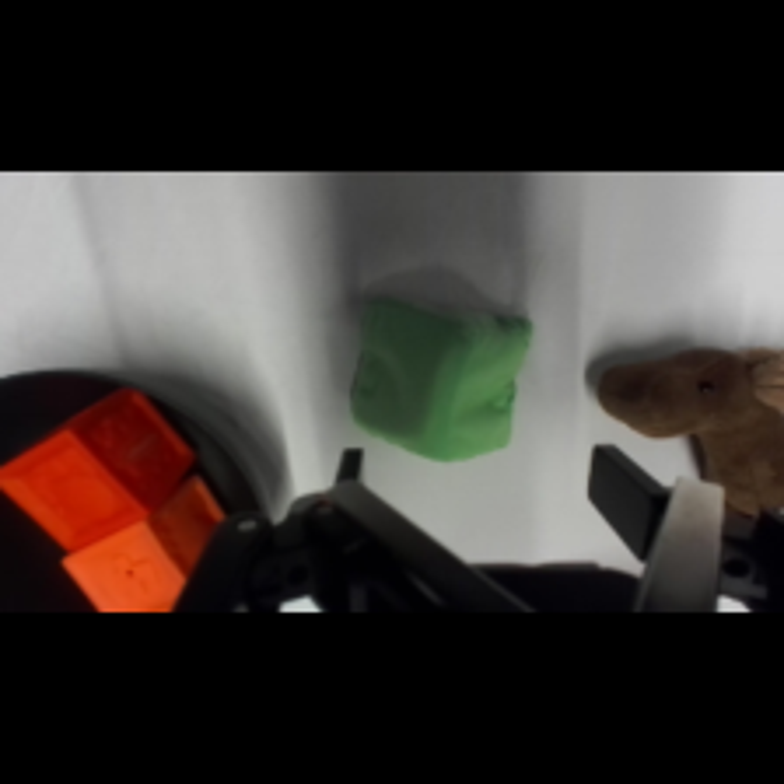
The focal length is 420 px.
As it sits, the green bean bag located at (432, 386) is 0.048 meters tall.
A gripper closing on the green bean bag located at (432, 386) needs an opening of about 0.094 meters.
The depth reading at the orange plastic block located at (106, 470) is 0.200 meters.
